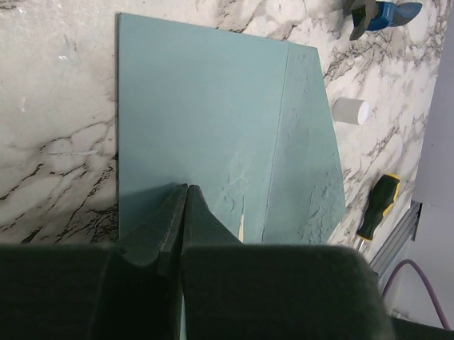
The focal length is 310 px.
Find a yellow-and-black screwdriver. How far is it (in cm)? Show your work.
Position in the image: (378, 204)
Edges: (359, 235), (395, 175)
Span in the image = √((395 − 359)² + (235 − 175)²) = 70 px
True span ≈ 8.4 cm
Distance = focal length × true span / span in the image = 310 × 8.4 / 70 = 37.2 cm
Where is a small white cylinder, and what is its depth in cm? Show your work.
Position in the image: (348, 110)
Edges: (348, 123), (351, 99)
Span in the image = √((351 − 348)² + (123 − 99)²) = 24 px
True span ≈ 1.9 cm
Distance = focal length × true span / span in the image = 310 × 1.9 / 24 = 24.5 cm
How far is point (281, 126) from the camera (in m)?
0.20
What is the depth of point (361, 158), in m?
0.33
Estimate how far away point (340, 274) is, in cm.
3.1
